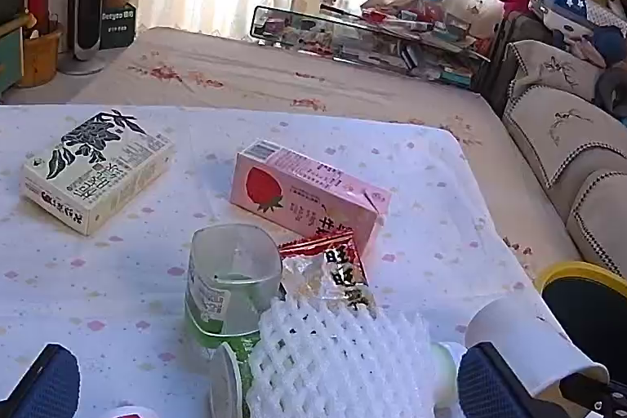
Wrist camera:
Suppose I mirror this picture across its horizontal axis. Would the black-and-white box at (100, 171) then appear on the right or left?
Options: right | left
left
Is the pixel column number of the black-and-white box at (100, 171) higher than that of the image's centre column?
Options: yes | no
no
